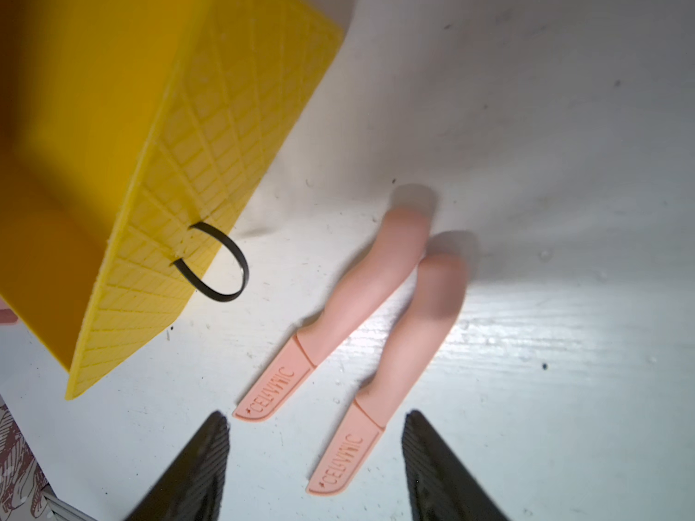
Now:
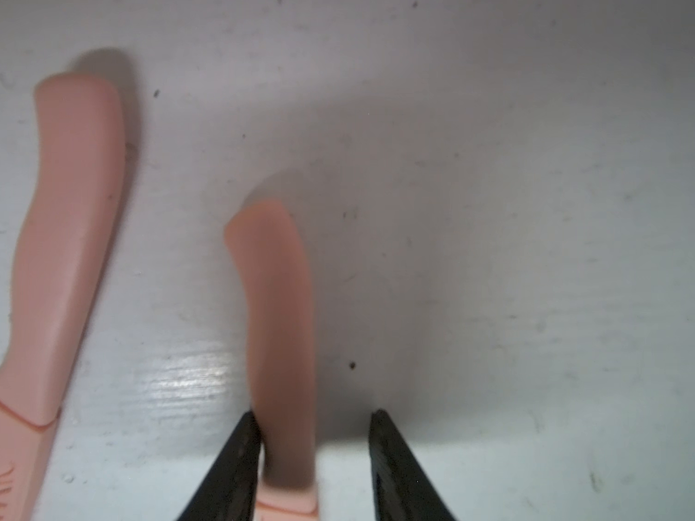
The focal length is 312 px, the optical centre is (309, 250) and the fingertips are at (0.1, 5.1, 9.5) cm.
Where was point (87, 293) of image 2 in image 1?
[372, 311]
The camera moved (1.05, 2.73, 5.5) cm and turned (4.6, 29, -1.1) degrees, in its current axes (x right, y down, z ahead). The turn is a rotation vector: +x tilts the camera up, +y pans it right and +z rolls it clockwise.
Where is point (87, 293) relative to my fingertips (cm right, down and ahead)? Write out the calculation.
Match in image 1: (372, 311)
Lens distortion: small
Corrected for the turn = (372, 311) rotated by (-4.6, -29, 1.1) degrees = (208, 340)
Disparity in x = 208 − 87 = 121 px
Pixels from centre = 208 − 309 = -101 px
Depth = (focal length × move right − pixels from centre × move ahead) / disparity = (312 × 1.05 − (-101) × 5.5) / 121 = (327.6 − (-555.5)) / 121 = 883.1 / 121 = 7.3 cm
Right of the camera = (x − centre x) × depth / focal length = (87 − 309) × 7.3 / 312 = -5.2 cm
Down from the camera = (y − centre y) × depth / focal length = (293 − 250) × 7.3 / 312 = 1.0 cm
From the fingertips = (right, down, depth) − fingertips = (-5.2, 1.0, 7.3) − (0.1, 5.1, 9.5) = (-5.3, -4.1, -2.2) cm
Between the fingers? no
